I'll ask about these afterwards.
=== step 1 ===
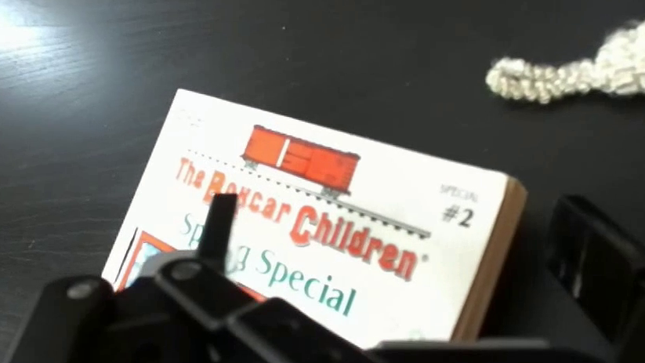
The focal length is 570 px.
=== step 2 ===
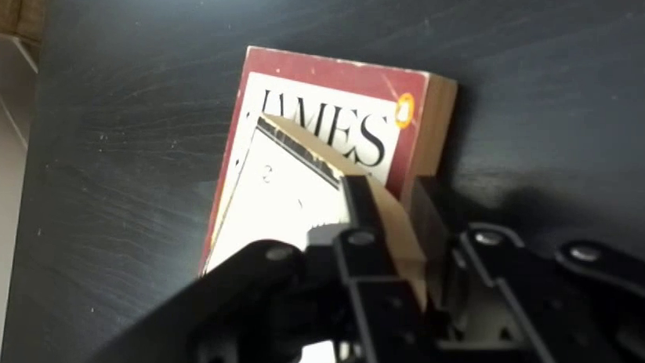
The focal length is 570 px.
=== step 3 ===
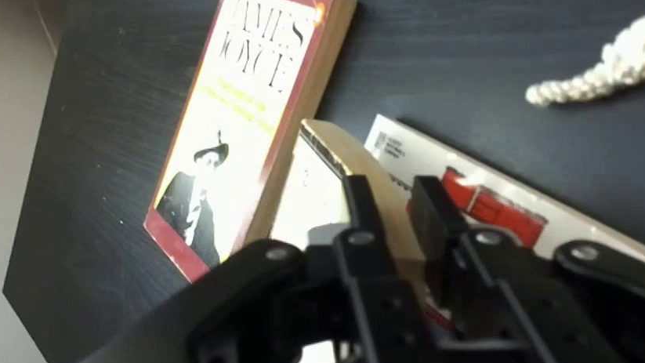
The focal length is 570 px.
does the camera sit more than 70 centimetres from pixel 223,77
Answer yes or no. no
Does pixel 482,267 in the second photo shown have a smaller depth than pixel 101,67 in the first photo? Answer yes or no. yes
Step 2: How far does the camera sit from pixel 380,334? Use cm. 9.1
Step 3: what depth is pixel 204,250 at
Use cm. 32.8
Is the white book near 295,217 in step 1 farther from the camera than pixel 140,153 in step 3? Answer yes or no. no
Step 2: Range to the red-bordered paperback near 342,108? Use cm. 21.5
